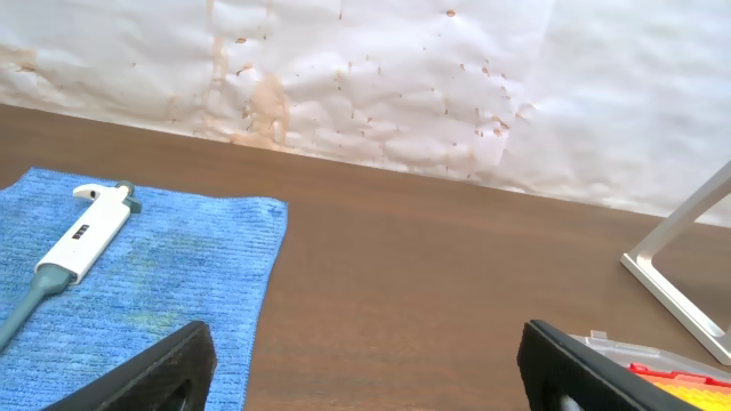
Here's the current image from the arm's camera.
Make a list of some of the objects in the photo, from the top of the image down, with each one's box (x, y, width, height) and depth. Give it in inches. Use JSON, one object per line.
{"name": "white metal stand", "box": [620, 162, 111, 203], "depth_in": 18.9}
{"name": "blue towel", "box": [0, 169, 287, 242], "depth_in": 13.6}
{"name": "white and gray pipette", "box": [0, 182, 142, 168], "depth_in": 11.7}
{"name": "clear plastic box", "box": [571, 330, 160, 52], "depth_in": 13.7}

